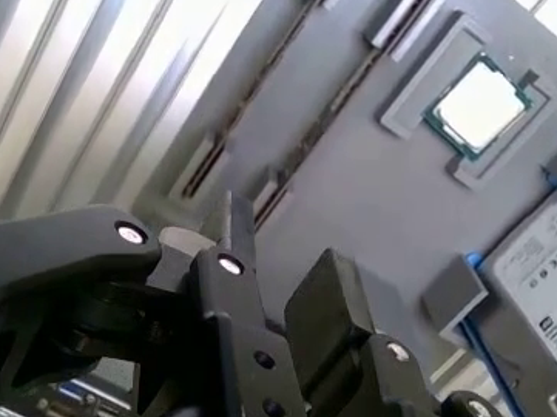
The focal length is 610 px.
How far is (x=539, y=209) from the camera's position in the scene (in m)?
0.315

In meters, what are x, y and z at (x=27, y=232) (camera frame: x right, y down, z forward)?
(-0.038, 0.004, 0.090)

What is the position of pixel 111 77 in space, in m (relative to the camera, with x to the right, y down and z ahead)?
(-0.080, -0.062, 0.296)

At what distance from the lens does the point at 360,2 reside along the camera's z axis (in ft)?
0.920

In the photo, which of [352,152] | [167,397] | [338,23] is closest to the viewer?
[167,397]

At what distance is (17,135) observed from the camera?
306mm

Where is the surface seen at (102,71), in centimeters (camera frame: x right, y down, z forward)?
(-8.4, -6.4, 29.4)

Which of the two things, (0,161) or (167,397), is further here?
(0,161)

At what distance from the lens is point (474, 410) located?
0.113 metres

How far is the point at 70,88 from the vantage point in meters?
0.297

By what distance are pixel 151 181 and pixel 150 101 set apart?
41 mm

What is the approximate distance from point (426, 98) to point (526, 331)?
0.381 feet

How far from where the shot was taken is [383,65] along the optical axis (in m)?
0.289

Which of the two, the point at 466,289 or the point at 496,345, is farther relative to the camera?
the point at 466,289

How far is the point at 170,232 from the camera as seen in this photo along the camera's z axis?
12.7cm

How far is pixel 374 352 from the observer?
11.3 centimetres

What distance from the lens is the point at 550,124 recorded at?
0.306m

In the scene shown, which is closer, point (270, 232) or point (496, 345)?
point (496, 345)

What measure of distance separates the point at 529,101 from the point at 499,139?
0.021m

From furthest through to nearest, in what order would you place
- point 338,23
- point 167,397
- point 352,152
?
point 352,152 → point 338,23 → point 167,397

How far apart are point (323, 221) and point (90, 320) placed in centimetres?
23.3

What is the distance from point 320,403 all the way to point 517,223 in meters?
0.243

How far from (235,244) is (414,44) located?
19.4cm
